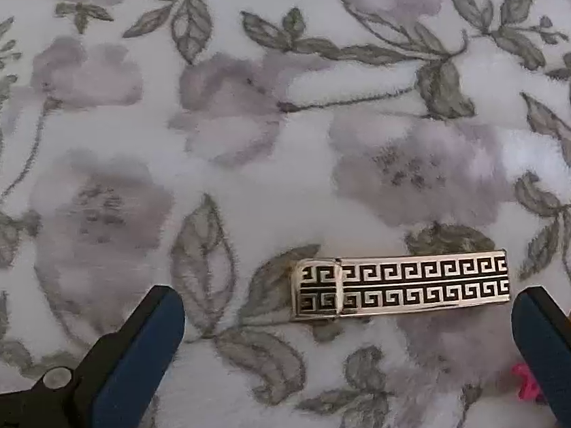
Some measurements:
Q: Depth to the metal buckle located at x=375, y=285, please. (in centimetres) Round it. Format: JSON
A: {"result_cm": 14}
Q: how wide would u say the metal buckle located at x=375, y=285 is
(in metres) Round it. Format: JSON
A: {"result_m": 0.02}
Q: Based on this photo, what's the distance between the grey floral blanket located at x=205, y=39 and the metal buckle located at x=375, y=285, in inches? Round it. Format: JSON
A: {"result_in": 5}
